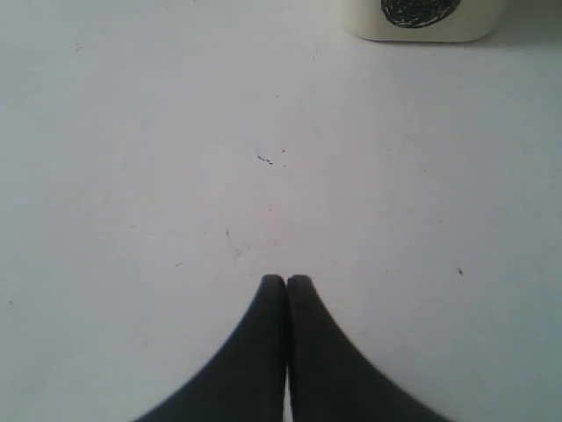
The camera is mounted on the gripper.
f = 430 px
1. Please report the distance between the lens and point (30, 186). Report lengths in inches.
12.4 in
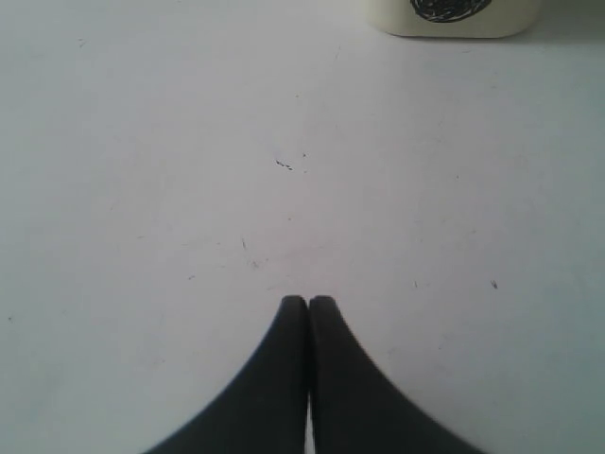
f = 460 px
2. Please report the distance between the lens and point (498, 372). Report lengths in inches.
8.6 in
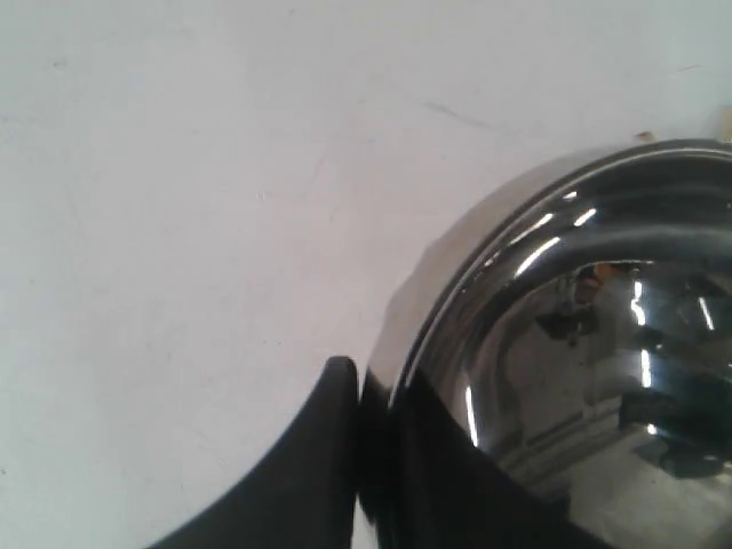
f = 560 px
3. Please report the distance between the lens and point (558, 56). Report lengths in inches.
8.3 in
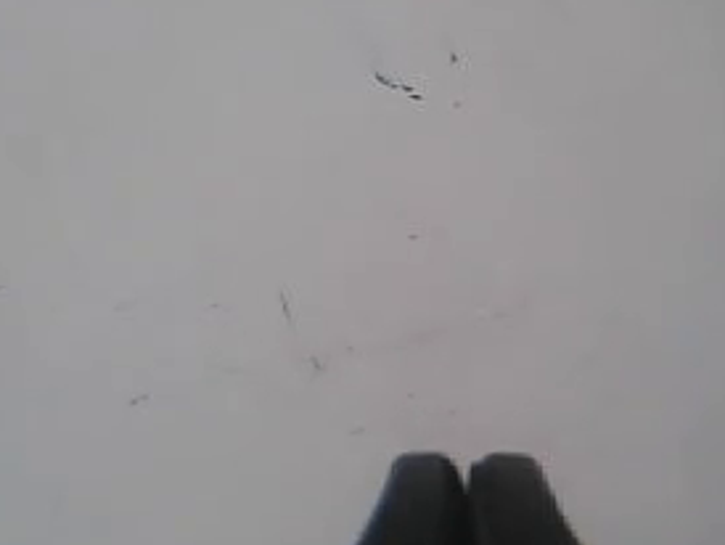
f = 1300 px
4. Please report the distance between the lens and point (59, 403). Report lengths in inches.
10.5 in
